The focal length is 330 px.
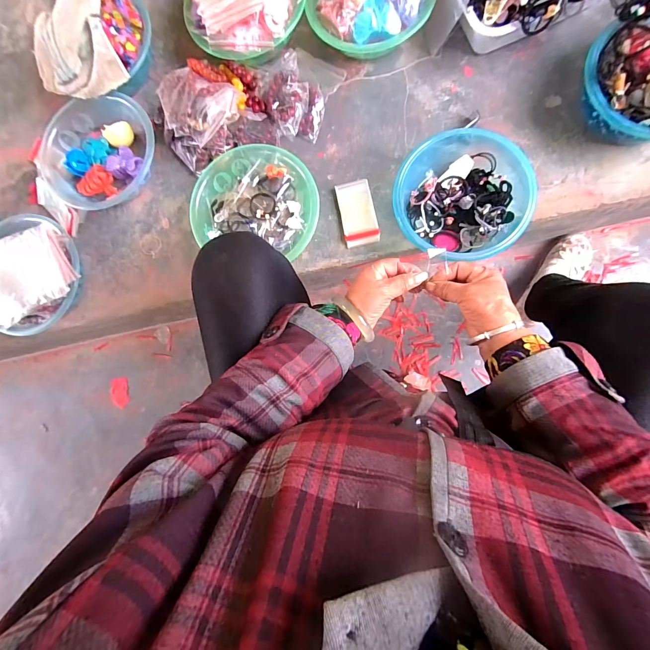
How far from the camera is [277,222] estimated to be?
592mm

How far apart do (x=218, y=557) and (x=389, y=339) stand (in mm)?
669

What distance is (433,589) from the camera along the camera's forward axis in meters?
0.145

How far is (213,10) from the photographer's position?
0.573 meters

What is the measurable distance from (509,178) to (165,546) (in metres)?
0.693

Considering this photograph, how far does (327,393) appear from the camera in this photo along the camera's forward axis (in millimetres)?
394

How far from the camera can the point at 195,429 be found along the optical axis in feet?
0.947

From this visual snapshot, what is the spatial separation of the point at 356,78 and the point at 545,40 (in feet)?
1.189

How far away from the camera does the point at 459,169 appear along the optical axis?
595mm

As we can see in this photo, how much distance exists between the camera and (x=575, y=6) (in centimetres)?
54.8

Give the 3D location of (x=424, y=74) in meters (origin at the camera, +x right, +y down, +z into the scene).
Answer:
(0.197, -0.498, 0.646)

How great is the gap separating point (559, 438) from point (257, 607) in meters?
0.298

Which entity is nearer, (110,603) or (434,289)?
(110,603)

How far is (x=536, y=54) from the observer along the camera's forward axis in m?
0.621

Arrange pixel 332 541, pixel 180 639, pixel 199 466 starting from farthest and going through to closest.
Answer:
pixel 199 466 → pixel 332 541 → pixel 180 639

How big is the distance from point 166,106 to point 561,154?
2.417 ft

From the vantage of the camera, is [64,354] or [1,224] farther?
[64,354]

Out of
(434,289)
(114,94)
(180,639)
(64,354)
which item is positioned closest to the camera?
(180,639)

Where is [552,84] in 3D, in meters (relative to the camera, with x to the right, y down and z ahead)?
(0.429, -0.454, 0.614)

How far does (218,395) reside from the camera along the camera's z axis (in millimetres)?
323

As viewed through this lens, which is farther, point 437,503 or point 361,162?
point 361,162

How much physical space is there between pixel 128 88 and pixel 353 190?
50.6 centimetres

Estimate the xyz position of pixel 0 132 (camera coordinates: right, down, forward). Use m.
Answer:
(-0.744, -0.441, 0.744)
